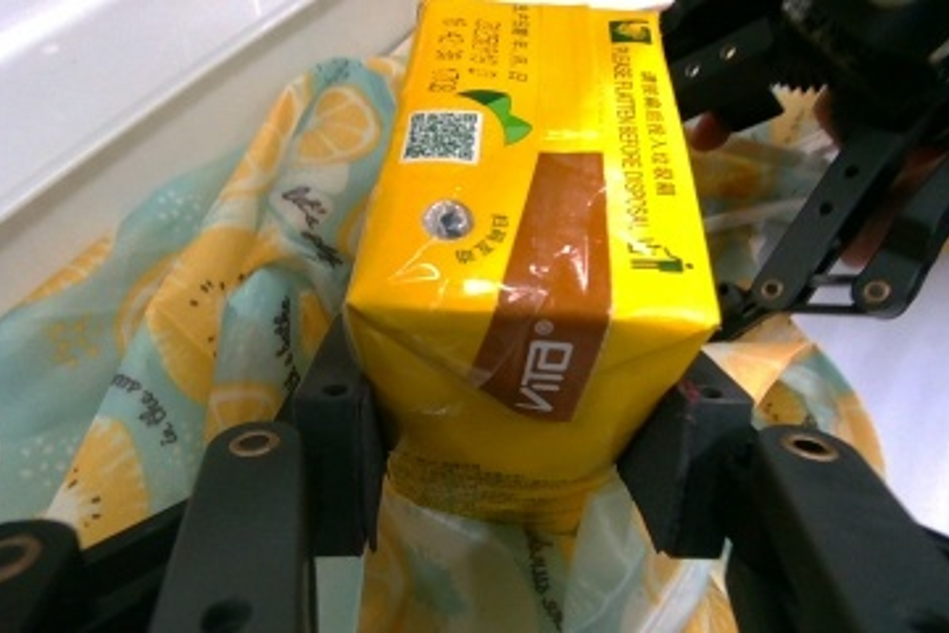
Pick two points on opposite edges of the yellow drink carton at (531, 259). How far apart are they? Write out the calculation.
Physical span ≈ 4.2 cm
Edges: (364, 231), (712, 291)
Span in pixels = √((712 - 364)² + (291 - 231)²) = 353 px
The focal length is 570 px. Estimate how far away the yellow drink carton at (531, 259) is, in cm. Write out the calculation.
Distance = focal length × physical span / span in pixels = 570 × 4.2 / 353 = 6.8 cm
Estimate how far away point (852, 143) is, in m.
0.139
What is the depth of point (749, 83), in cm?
16.5
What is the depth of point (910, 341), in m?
0.190
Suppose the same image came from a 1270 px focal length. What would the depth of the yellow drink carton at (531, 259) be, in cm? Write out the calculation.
Distance = focal length × physical span / span in pixels = 1270 × 4.2 / 353 = 15.1 cm
